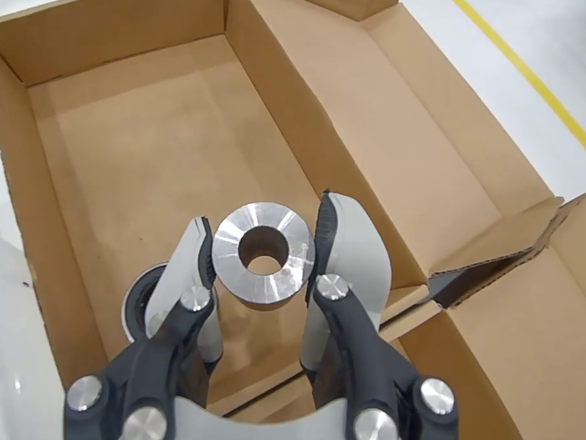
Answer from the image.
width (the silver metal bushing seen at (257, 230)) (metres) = 0.038
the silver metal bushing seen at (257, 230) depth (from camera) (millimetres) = 118
